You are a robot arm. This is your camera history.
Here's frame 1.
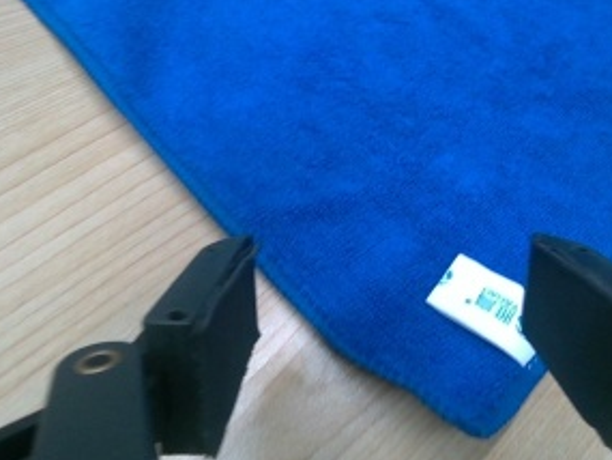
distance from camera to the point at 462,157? 6.5 in.
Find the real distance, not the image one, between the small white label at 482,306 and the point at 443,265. 0.7 in.
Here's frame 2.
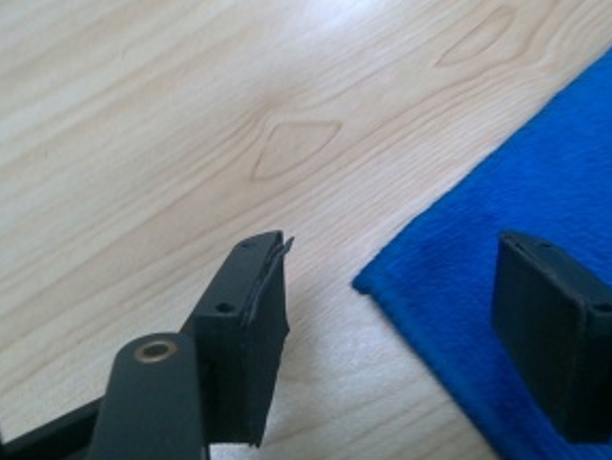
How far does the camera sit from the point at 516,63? 5.7 in.
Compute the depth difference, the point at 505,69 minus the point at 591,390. 3.0 in.
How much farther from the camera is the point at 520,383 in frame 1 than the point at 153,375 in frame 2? 2.4 in.
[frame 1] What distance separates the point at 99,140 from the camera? 7.0 in.
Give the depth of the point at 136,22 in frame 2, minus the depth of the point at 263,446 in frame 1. 1.8 in.
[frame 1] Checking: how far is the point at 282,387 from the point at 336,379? 0.6 in.
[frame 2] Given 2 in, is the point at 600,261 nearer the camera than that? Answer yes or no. No.
